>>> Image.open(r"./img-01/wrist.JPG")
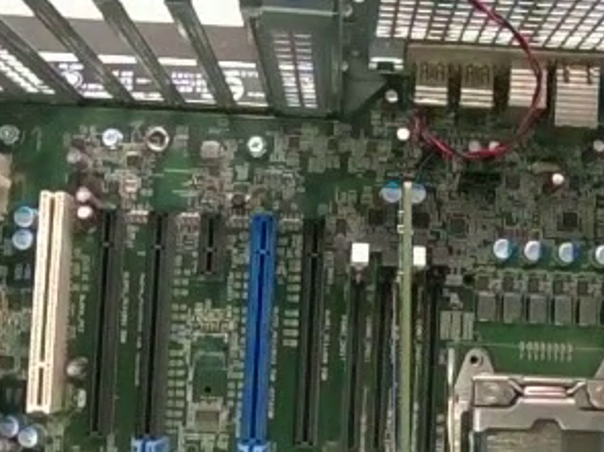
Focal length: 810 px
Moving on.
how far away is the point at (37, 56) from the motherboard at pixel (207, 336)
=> 12.1 cm
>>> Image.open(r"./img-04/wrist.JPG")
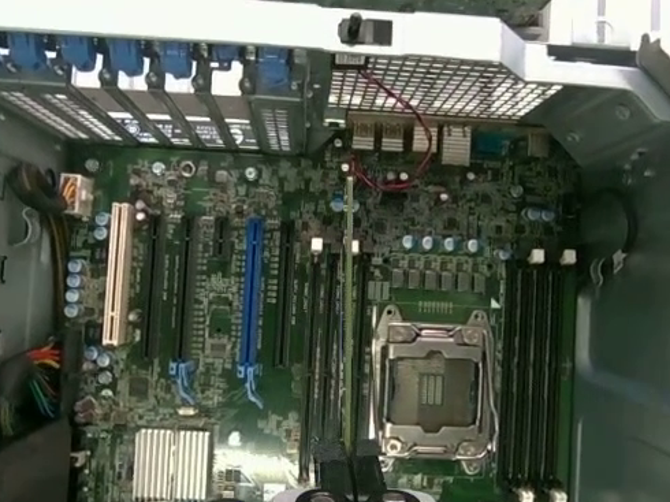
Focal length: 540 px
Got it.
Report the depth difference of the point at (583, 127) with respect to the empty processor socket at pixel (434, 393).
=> -6.4 cm
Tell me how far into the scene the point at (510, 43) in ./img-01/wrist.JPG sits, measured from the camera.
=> 29.7 cm
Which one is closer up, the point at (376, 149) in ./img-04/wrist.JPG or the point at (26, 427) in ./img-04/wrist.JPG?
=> the point at (26, 427) in ./img-04/wrist.JPG
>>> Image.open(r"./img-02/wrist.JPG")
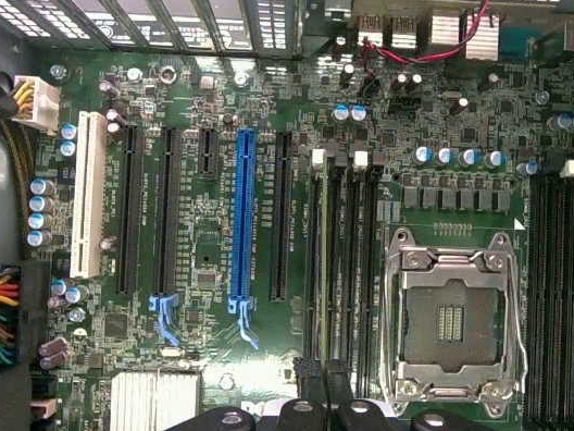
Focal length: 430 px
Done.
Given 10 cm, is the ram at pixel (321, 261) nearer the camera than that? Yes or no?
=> no
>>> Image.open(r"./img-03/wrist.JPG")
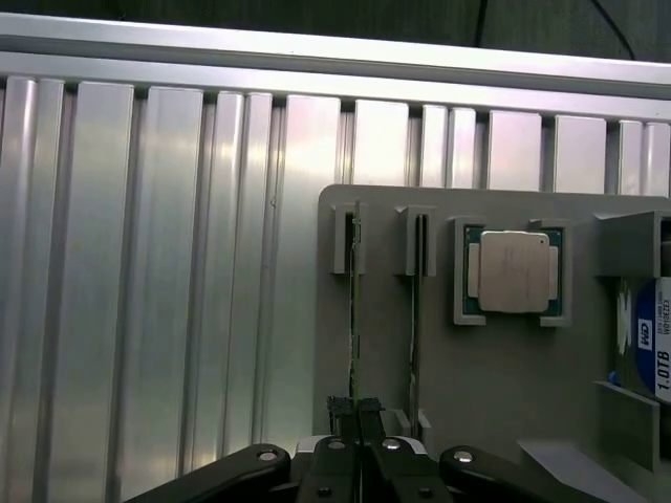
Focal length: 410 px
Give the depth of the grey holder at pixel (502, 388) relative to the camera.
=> 22.8 cm
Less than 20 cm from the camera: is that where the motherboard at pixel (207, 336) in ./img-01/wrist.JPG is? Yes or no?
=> no
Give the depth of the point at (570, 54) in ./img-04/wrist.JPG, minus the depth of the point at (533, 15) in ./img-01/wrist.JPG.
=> -5.1 cm
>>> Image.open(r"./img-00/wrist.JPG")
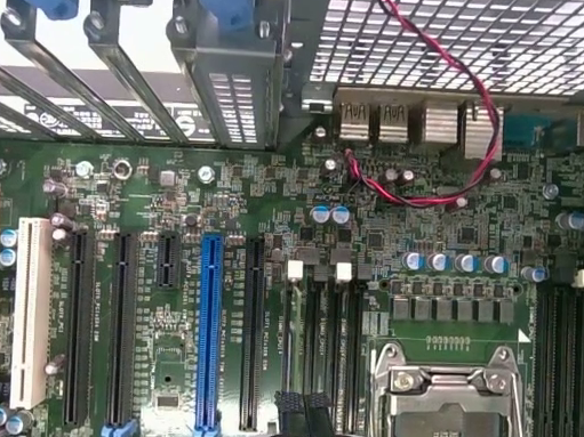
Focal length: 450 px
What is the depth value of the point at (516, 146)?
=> 22.7 cm
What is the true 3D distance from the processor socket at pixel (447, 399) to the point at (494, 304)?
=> 5.2 cm
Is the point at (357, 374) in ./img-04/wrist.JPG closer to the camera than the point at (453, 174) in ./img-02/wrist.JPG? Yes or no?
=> no
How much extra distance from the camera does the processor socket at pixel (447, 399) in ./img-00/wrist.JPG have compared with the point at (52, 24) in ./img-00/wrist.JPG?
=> 9.9 cm
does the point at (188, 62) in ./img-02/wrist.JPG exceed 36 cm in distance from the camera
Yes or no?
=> no
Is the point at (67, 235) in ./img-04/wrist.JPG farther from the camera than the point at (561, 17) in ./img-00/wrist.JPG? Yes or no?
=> yes
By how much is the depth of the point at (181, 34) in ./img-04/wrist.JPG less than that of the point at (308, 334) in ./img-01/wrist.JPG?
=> 13.0 cm
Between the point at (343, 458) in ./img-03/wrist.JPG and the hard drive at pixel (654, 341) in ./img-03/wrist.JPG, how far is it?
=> 18.5 cm
